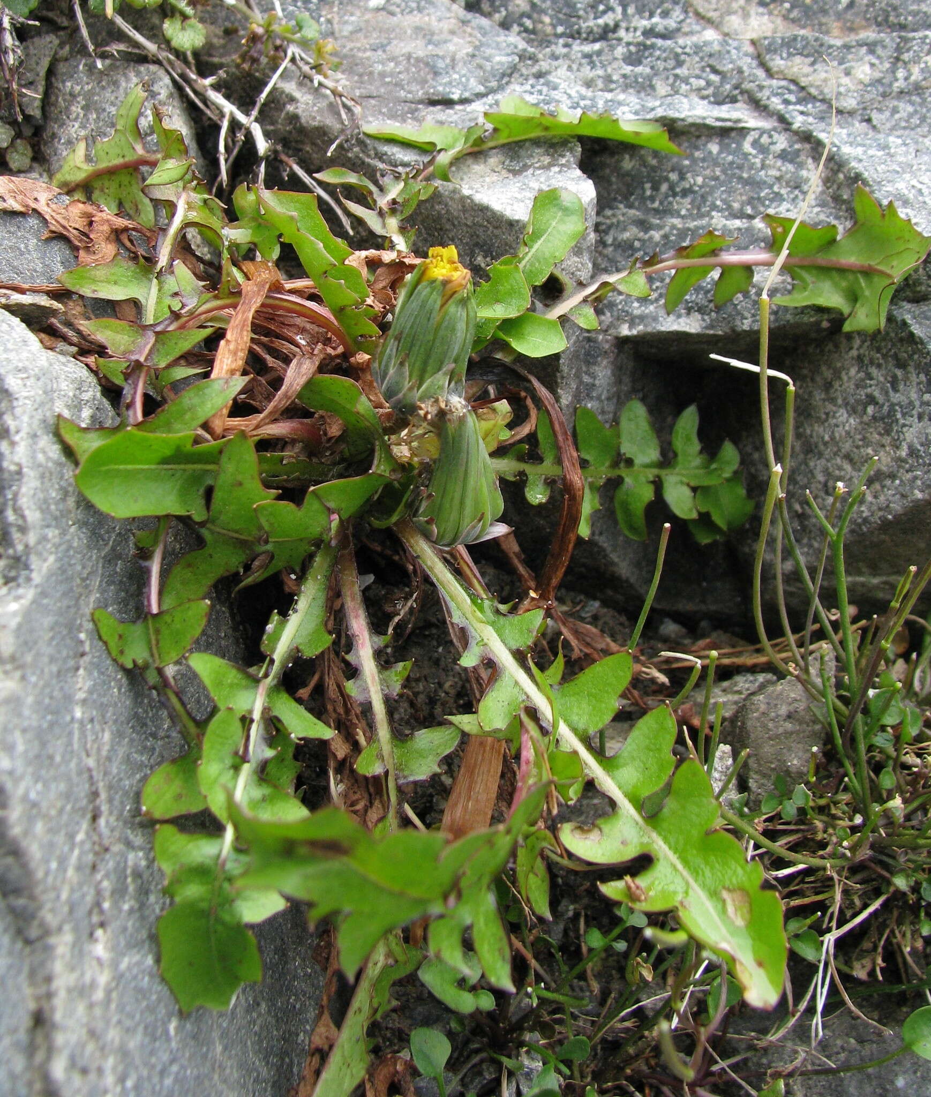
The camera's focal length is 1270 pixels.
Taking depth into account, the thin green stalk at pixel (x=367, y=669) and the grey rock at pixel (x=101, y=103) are 4 in apart.
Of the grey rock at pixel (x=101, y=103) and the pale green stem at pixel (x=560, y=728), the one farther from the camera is the grey rock.
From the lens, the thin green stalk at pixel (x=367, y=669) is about 6 in away.
